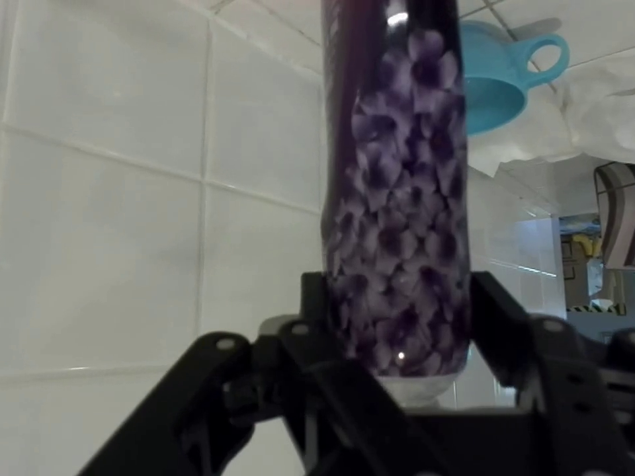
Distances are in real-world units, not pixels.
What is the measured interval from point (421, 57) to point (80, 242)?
0.600ft

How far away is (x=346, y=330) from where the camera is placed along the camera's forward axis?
146 mm

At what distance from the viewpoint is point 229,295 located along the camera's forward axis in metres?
0.30

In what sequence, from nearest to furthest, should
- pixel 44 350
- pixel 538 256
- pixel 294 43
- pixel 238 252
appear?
pixel 44 350 → pixel 238 252 → pixel 294 43 → pixel 538 256

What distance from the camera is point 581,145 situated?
434 mm

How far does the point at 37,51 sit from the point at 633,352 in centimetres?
26.3

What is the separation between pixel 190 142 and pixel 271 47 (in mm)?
103

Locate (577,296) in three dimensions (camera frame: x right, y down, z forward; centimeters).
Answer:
(107.9, 24.3, 203.3)

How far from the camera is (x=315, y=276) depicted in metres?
0.16

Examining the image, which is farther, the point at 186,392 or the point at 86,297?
the point at 86,297

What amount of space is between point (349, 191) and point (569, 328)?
0.07 m

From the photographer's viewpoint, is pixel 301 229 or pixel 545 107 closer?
pixel 301 229

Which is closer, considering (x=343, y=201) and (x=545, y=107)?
(x=343, y=201)

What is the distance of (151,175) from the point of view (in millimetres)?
271

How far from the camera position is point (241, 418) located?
0.379 feet

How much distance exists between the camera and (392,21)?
0.466 feet

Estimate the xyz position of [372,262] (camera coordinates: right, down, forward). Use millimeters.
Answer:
(16, 7, 146)

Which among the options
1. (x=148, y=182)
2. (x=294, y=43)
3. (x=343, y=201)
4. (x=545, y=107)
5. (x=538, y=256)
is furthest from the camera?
(x=538, y=256)

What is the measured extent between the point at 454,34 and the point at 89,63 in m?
0.19

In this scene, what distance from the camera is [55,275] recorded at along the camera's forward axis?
22.6 centimetres

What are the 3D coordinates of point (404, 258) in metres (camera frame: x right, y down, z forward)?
(0.026, 0.006, 0.145)

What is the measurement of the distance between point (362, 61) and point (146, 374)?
197 mm

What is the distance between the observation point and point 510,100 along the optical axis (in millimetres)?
340
